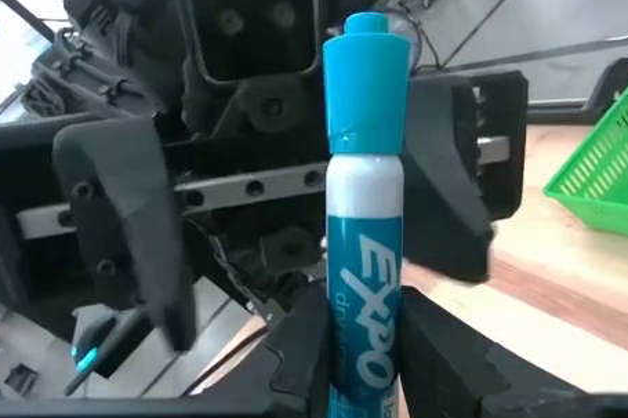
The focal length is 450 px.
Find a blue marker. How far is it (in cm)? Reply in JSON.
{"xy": [365, 55], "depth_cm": 8.4}
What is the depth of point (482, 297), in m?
0.44
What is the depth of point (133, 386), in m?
2.94
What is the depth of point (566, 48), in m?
2.26
